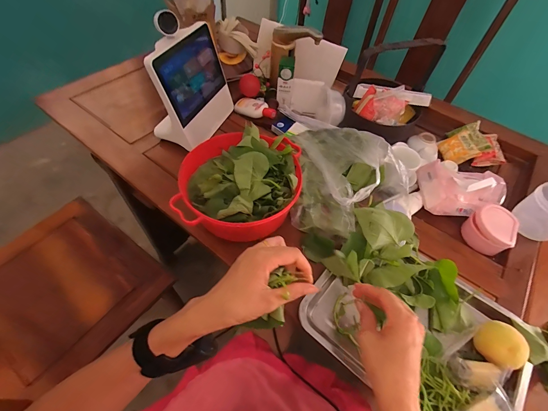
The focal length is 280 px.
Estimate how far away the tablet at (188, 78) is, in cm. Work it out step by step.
Edges: (164, 36), (200, 144)
True size ~ 25.7 cm
Apparent size = sqrt((200 - 164)**2 + (144 - 36)**2) = 114 px
Distance = focal length * true size / apparent size = 280 * 25.7 / 114 = 63.1 cm
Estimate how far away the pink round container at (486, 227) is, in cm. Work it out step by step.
Edges: (460, 229), (518, 229)
True size ~ 11.5 cm
Apparent size = 518 - 460 = 58 px
Distance = focal length * true size / apparent size = 280 * 11.5 / 58 = 55.5 cm
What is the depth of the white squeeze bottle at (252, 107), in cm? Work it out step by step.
Edges: (234, 106), (276, 112)
True size ~ 11.9 cm
Apparent size = sqrt((276 - 234)**2 + (112 - 106)**2) = 42 px
Distance = focal length * true size / apparent size = 280 * 11.9 / 42 = 79.3 cm
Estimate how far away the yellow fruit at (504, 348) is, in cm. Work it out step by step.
Edges: (475, 331), (528, 358)
True size ~ 8.6 cm
Apparent size = sqrt((528 - 475)**2 + (358 - 331)**2) = 59 px
Distance = focal length * true size / apparent size = 280 * 8.6 / 59 = 40.8 cm
